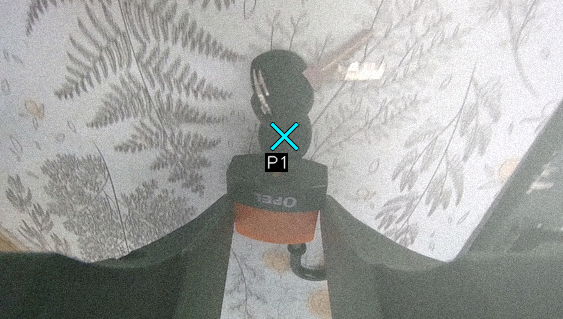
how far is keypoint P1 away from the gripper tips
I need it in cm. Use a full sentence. From the end effector fingertips to keypoint P1 it is 3.9 centimetres.
